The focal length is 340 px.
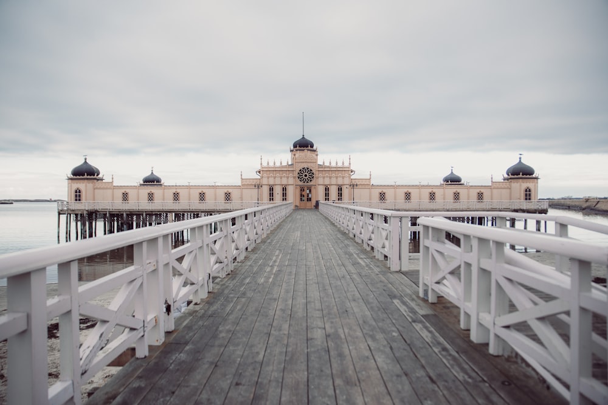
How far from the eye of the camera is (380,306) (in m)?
4.46

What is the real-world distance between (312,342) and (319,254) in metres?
5.15

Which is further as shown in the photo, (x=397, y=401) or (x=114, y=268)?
(x=114, y=268)

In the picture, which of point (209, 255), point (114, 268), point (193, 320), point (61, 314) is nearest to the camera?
point (61, 314)

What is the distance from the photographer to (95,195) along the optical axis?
156ft

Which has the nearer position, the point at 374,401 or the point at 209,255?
the point at 374,401

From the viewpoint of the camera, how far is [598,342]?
1.97m

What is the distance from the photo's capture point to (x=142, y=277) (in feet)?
10.1

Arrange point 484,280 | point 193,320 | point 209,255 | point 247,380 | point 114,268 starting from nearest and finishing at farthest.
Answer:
point 247,380
point 484,280
point 193,320
point 209,255
point 114,268

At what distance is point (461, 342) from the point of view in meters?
3.35

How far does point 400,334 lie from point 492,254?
125cm

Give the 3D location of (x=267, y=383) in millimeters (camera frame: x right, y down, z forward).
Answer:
(-283, 1392, 2643)

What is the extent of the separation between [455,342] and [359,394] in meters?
1.39

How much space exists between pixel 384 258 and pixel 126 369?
5878 mm

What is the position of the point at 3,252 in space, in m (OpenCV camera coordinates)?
(-22.43, 3.73, 25.70)

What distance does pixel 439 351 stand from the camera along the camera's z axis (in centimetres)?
316

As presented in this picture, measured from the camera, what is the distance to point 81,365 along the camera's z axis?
2.29 metres

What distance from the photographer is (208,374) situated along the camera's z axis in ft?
9.12

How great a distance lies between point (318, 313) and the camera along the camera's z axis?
424cm

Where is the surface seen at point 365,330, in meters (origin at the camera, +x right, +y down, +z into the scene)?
(0.66, 1.36, 3.66)

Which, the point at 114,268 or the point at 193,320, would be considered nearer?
the point at 193,320

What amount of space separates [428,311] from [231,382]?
2.64 meters

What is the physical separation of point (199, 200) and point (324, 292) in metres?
47.5
